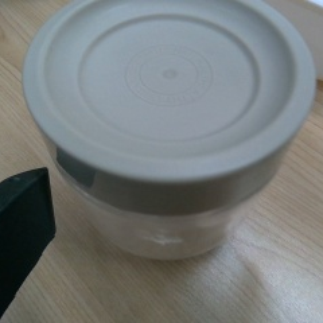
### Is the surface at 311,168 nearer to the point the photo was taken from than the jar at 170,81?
No

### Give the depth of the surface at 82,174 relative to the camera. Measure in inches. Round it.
3in.

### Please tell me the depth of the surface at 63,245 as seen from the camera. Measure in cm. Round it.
Estimated at 14cm.

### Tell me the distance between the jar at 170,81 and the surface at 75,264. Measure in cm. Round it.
It comes to 10cm.

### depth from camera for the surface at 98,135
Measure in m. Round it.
Its depth is about 0.07m.

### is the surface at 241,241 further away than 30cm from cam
No

